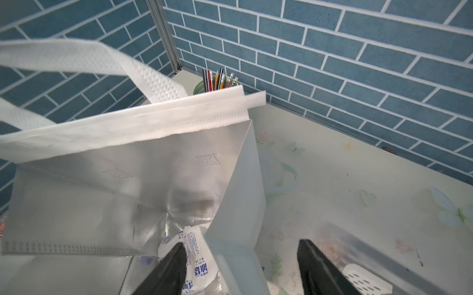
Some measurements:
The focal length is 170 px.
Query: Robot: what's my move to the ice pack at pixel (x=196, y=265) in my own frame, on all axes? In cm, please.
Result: 7.9 centimeters left, 22.0 centimeters down and 12.2 centimeters forward in the gripper frame.
